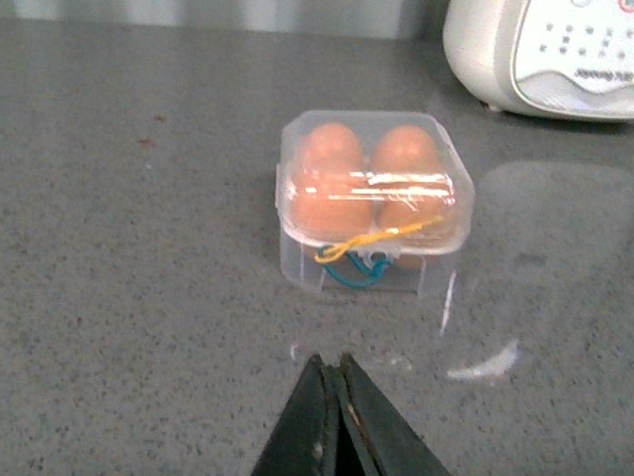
foreground pick, point column 71, row 415 vs the box located at column 377, row 198: Point column 71, row 415.
viewer distance to point column 253, row 15: 727 mm.
farther from viewpoint point column 461, row 146 vs point column 151, row 259: Point column 461, row 146.
sensor-to-point column 208, row 296 distance: 299 mm.
point column 151, row 259 to the box located at column 377, row 198 dist: 129 mm.
